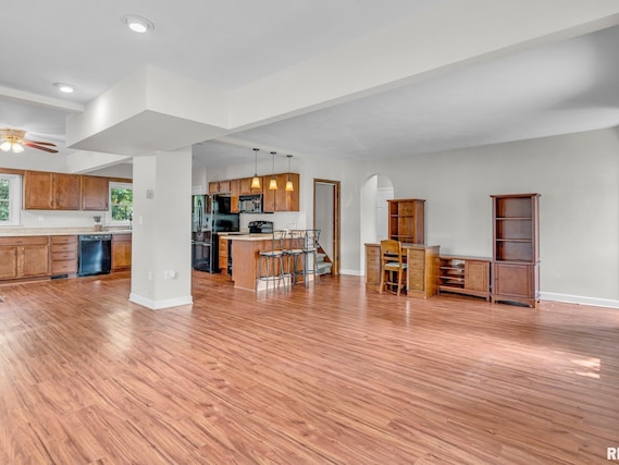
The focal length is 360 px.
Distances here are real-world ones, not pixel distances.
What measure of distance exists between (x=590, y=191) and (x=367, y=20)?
14.6ft

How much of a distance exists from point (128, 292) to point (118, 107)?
341 cm

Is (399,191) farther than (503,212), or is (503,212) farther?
(399,191)

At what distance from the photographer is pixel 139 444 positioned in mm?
1885

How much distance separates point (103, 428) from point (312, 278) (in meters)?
5.40

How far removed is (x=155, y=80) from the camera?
3221mm

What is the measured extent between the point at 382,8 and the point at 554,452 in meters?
2.71

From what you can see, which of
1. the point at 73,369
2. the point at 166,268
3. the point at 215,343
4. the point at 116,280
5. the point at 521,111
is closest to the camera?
the point at 73,369

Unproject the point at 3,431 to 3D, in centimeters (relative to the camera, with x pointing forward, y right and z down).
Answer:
(199, -167, 108)

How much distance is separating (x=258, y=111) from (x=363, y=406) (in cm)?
269

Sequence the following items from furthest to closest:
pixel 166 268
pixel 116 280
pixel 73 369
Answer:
pixel 116 280, pixel 166 268, pixel 73 369

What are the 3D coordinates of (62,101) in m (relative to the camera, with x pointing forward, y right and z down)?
(4.11, -2.77, -1.47)

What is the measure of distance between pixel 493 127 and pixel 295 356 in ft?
13.1

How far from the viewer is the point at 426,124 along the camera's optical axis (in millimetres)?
4762

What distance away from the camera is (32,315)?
14.7 ft

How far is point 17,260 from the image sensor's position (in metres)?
6.60

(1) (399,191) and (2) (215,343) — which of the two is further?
(1) (399,191)

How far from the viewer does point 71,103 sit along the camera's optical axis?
4169 millimetres

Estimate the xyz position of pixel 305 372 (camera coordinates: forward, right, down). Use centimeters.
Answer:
(279, -3, 107)

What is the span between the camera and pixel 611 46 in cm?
271

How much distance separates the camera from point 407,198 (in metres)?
6.91

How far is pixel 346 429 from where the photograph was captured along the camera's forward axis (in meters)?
2.03

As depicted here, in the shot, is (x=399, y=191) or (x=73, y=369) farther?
(x=399, y=191)
